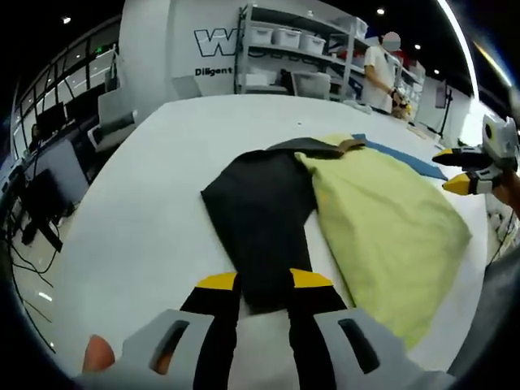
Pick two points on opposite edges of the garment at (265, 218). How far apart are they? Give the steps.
Real span ~ 10.6 cm
Edge pixels: (204, 202), (303, 228)
Apparent span = sqrt((303 - 204)**2 + (228 - 202)**2) = 102 px
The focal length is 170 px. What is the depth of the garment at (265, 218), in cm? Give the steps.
Distance = focal length * real span / apparent span = 170 * 10.6 / 102 = 17.7 cm
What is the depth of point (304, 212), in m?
0.18
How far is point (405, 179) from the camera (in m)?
0.27
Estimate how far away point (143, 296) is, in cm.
9.6
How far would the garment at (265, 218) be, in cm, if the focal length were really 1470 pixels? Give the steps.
Distance = focal length * real span / apparent span = 1470 * 10.6 / 102 = 152.8 cm
